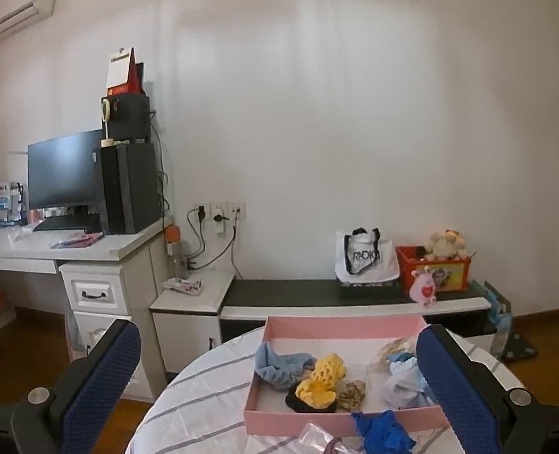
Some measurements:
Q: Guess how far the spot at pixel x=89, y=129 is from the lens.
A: 1.67 m
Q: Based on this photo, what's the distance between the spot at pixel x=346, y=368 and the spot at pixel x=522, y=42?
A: 1.85 m
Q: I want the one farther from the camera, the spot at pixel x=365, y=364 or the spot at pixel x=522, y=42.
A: the spot at pixel x=522, y=42
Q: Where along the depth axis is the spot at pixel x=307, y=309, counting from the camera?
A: 1.44 m
